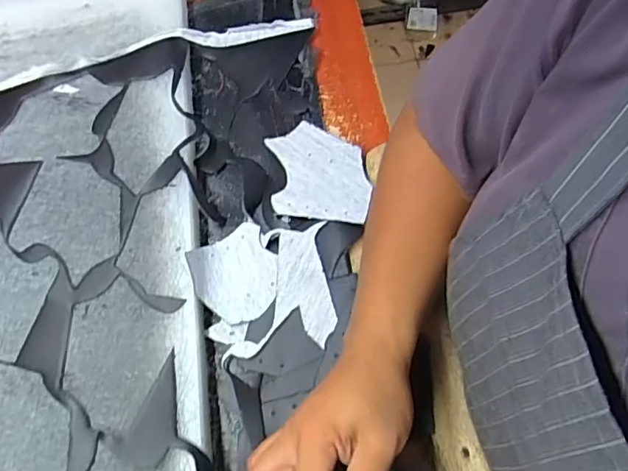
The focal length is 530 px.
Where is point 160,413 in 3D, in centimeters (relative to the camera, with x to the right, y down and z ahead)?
(-12.8, 14.9, 44.3)

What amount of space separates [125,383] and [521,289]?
34.8cm

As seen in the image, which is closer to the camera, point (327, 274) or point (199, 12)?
point (327, 274)

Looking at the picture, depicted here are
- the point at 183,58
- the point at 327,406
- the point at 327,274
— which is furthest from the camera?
the point at 183,58

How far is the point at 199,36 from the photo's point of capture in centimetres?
63.1

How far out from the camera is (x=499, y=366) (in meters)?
0.275

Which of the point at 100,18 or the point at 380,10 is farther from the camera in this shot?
the point at 380,10

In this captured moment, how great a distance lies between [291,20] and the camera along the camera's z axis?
0.627m

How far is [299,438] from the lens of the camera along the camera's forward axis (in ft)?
1.072

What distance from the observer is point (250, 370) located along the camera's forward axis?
487mm

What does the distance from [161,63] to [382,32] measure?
4.840ft

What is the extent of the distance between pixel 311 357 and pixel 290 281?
74 millimetres

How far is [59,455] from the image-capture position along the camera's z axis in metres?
0.437

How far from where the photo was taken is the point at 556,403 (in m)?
0.229

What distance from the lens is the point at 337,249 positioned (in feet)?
1.673

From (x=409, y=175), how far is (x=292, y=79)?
0.819 feet

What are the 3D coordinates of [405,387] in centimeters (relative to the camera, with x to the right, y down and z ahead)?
(5.9, 9.8, 34.3)

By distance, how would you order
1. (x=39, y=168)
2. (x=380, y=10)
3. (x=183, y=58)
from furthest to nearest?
(x=380, y=10) > (x=183, y=58) > (x=39, y=168)

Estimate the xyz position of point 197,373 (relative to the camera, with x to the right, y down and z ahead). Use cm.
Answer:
(-10.2, 12.2, 46.6)

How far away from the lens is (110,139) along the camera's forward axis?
565 mm

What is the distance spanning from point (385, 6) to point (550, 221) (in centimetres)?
183.4

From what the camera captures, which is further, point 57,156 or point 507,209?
point 57,156

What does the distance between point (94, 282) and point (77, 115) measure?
0.654ft
